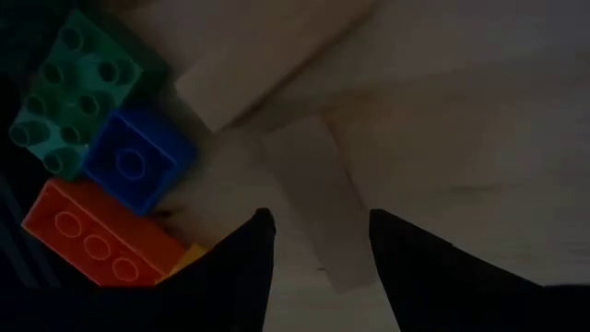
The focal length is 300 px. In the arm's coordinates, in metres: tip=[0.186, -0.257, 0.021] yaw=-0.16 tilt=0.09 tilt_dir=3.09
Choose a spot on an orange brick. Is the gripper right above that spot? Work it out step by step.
Orange brick: pixel (100, 234)
Spot straight below the gripper: (325, 190)
Offset right in the image ≈ -0.099 m
Offset up in the image ≈ -0.017 m
Image right, in the arm's axes = (cos(yaw), sin(yaw)) = (cos(-0.16), sin(-0.16)) = (0.987, -0.159)
Image up, in the arm's axes = (-sin(yaw), cos(yaw)) = (0.159, 0.987)
Move = offset right × image right + offset up × image up = -0.099 × (0.987, -0.159) + (-0.017) × (0.159, 0.987) = (-0.100, -0.001) m
New position = tip + move = (0.186, -0.257) + (-0.100, -0.001) = (0.086, -0.258) m
Length of the move = √((-0.100)² + (-0.001)²) = 0.100 m
Lined up (within 0.02 m)? 0.100 ≥ 0.02, so no
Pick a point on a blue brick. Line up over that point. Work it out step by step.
Blue brick: pixel (136, 166)
Spot straight below the gripper: (325, 190)
Offset right in the image ≈ -0.076 m
Offset up in the image ≈ 0.015 m
Image right, in the arm's axes = (cos(yaw), sin(yaw)) = (cos(-0.16), sin(-0.16)) = (0.987, -0.159)
Image up, in the arm's axes = (-sin(yaw), cos(yaw)) = (0.159, 0.987)
Move = offset right × image right + offset up × image up = -0.076 × (0.987, -0.159) + 0.015 × (0.159, 0.987) = (-0.073, 0.027) m
New position = tip + move = (0.186, -0.257) + (-0.073, 0.027) = (0.113, -0.230) m
Length of the move = √((-0.073)² + 0.027²) = 0.078 m
Already lined up (within 0.02 m)? 0.078 ≥ 0.02, so no
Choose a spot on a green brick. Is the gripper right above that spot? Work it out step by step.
Green brick: pixel (79, 88)
Spot straight below the gripper: (325, 190)
Offset right in the image ≈ -0.092 m
Offset up in the image ≈ 0.046 m
Image right, in the arm's axes = (cos(yaw), sin(yaw)) = (cos(-0.16), sin(-0.16)) = (0.987, -0.159)
Image up, in the arm's axes = (-sin(yaw), cos(yaw)) = (0.159, 0.987)
Move = offset right × image right + offset up × image up = -0.092 × (0.987, -0.159) + 0.046 × (0.159, 0.987) = (-0.083, 0.060) m
New position = tip + move = (0.186, -0.257) + (-0.083, 0.060) = (0.103, -0.197) m
Length of the move = √((-0.083)² + 0.060²) = 0.102 m
Lined up (within 0.02 m)? 0.102 ≥ 0.02, so no
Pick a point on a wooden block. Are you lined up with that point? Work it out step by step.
Wooden block: pixel (267, 56)
Spot straight below the gripper: (325, 190)
Offset right in the image ≈ -0.022 m
Offset up in the image ≈ 0.056 m
Image right, in the arm's axes = (cos(yaw), sin(yaw)) = (cos(-0.16), sin(-0.16)) = (0.987, -0.159)
Image up, in the arm's axes = (-sin(yaw), cos(yaw)) = (0.159, 0.987)
Move = offset right × image right + offset up × image up = -0.022 × (0.987, -0.159) + 0.056 × (0.159, 0.987) = (-0.013, 0.059) m
New position = tip + move = (0.186, -0.257) + (-0.013, 0.059) = (0.173, -0.198) m
Length of the move = √((-0.013)² + 0.059²) = 0.060 m
Lined up (within 0.02 m)? 0.060 ≥ 0.02, so no
